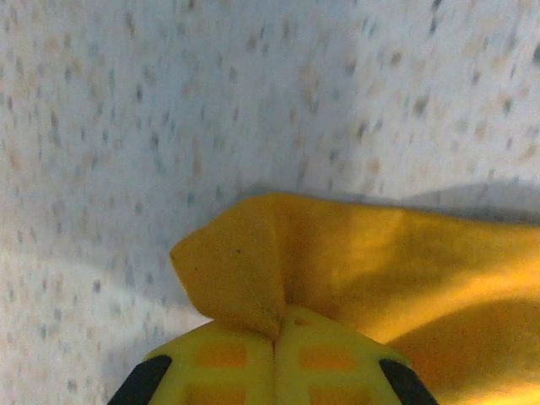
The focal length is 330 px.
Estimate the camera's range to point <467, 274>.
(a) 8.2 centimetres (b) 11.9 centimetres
(a)
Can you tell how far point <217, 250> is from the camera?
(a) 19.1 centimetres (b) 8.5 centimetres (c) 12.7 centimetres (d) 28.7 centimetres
(b)
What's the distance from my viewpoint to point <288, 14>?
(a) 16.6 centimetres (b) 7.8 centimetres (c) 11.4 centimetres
(b)
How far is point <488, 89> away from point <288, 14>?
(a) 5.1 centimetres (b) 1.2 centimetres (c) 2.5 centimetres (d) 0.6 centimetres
(a)
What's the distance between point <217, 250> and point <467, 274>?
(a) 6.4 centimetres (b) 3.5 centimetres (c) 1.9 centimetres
(a)
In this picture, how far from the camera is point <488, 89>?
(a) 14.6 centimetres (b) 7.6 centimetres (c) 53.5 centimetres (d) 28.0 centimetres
(b)
